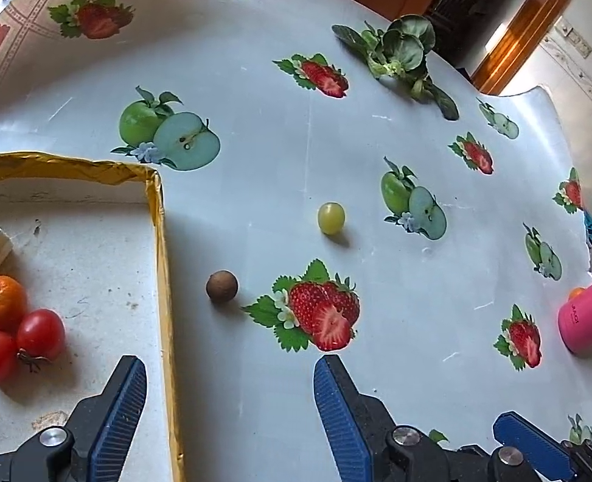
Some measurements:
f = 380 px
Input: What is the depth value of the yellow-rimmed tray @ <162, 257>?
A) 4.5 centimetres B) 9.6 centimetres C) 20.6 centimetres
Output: C
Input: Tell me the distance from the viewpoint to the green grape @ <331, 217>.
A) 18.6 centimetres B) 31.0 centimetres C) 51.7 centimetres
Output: B
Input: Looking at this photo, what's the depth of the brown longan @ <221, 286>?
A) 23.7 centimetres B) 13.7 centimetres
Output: A
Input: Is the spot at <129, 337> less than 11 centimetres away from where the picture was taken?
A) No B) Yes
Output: A
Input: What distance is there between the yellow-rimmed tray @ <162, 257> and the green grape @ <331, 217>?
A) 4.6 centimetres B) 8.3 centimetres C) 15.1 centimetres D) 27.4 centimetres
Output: C
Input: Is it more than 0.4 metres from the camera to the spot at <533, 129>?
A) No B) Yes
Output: B
